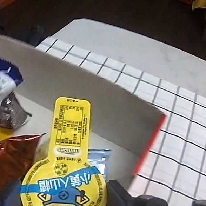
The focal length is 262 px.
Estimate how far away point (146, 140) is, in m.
0.328
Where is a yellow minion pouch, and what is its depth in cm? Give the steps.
Location: (63, 202)
Opposite edges: (25, 177), (103, 177)
Apparent size = 103 − 25 = 78 px
True size ≈ 4.3 cm
Distance = focal length × true size / apparent size = 262 × 4.3 / 78 = 14.4 cm
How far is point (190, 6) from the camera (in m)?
2.066
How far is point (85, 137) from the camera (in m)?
0.159
